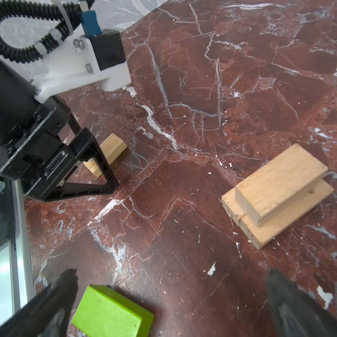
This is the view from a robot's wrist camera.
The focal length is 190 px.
[request] Gripper-to-lime-green block @ x=111, y=316 alignment offset, please.
[reply] Left by 4.7 centimetres, then down by 8.8 centimetres
[request] Along the tool's pointing axis, how far past the tip is the lime-green block @ x=111, y=316?
[reply] 2.9 centimetres
